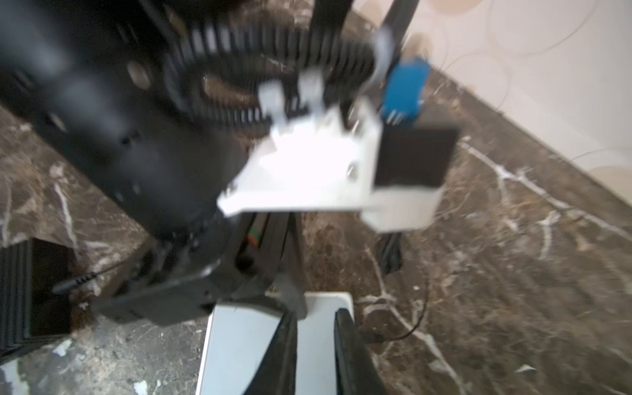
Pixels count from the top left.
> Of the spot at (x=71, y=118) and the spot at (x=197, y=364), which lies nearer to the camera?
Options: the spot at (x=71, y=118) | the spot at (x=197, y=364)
the spot at (x=71, y=118)
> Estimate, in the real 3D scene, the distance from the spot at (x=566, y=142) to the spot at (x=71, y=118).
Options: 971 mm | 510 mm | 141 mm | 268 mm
510 mm
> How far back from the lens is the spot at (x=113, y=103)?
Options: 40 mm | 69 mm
69 mm
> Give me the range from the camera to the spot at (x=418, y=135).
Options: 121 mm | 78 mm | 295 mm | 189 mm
78 mm
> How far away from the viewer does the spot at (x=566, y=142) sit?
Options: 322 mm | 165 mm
322 mm
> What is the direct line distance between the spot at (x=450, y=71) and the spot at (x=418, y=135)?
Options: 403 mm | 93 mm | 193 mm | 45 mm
403 mm
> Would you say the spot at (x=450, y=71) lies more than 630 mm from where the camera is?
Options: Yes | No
No
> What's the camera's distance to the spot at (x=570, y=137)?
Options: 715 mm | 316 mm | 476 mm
316 mm
